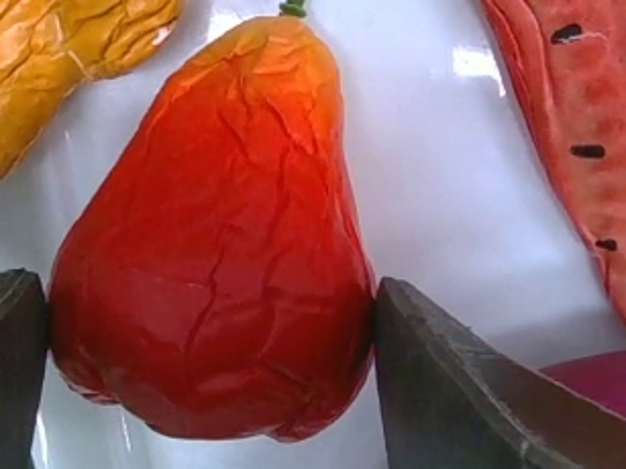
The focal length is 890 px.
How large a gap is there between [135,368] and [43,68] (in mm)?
63

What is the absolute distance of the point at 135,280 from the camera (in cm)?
13.1

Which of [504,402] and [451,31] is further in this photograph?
[451,31]

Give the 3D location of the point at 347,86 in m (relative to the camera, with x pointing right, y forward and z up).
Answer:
(0.007, 0.178, 0.030)

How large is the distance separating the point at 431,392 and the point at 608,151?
7.9cm

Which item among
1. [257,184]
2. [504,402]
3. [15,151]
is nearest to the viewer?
[504,402]

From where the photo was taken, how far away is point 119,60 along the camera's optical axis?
15.9 cm

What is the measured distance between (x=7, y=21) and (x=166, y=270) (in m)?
0.06

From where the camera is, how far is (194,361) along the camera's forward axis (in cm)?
13.0

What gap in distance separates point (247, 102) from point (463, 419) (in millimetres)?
65

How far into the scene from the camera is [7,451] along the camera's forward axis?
0.12m

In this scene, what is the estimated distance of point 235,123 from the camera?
5.31 inches

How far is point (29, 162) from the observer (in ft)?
0.61

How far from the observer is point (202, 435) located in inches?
5.40

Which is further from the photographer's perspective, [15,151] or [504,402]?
[15,151]

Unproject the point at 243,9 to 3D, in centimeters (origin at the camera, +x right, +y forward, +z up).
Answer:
(-1.4, 17.5, 4.5)

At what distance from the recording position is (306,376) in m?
0.13

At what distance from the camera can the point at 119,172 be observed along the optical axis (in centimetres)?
13.9

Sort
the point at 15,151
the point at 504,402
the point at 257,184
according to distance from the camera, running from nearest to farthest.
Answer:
1. the point at 504,402
2. the point at 257,184
3. the point at 15,151

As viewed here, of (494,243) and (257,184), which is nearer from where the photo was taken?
(257,184)

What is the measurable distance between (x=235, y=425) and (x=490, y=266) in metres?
0.07

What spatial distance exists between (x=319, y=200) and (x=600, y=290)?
7.6 cm

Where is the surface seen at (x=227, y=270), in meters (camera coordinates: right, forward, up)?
(-0.013, 0.131, -0.005)
